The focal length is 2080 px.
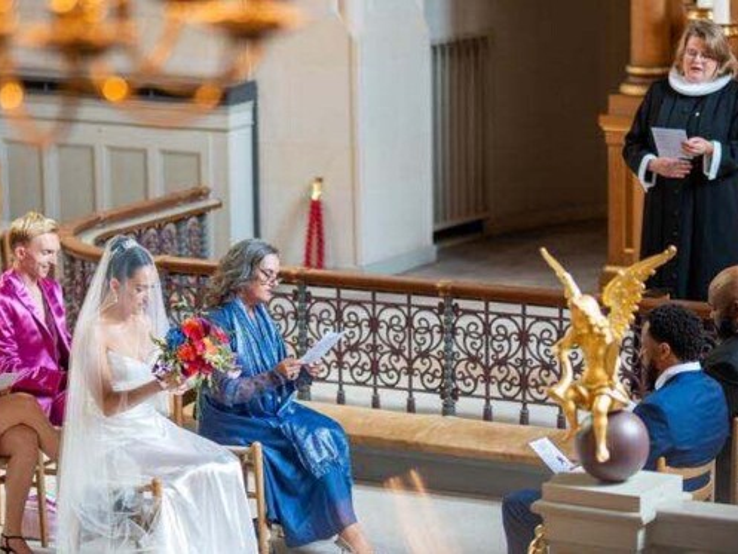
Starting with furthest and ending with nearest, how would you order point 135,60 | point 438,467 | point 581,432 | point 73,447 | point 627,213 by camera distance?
point 627,213, point 438,467, point 73,447, point 581,432, point 135,60

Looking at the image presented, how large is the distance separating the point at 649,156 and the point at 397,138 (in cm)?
458

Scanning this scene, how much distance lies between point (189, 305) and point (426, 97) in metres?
5.32

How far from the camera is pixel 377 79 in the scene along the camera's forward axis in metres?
13.9

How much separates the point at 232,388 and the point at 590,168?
9.24m

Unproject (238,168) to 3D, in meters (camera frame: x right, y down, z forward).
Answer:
(-0.87, -0.73, 13.87)

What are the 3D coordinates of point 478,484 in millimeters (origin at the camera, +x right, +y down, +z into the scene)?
(472, 894, 8934)

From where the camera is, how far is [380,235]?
1406 cm

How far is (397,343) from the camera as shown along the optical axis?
32.5ft

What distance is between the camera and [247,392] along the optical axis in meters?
7.71

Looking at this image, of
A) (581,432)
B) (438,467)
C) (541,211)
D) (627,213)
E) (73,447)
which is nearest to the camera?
(581,432)

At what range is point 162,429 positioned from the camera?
7630 millimetres

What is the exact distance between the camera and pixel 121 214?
35.3 ft

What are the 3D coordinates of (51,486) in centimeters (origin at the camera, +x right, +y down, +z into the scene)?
(-137, 90, 893)

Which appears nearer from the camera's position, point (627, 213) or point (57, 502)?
point (57, 502)

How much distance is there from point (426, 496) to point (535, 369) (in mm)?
734

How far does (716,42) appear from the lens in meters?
9.57

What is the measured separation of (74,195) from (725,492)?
26.0ft

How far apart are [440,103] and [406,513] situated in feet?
22.3

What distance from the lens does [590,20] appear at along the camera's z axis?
16339 mm

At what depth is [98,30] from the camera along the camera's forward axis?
2.77m

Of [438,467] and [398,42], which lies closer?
[438,467]

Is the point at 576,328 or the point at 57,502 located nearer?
the point at 576,328
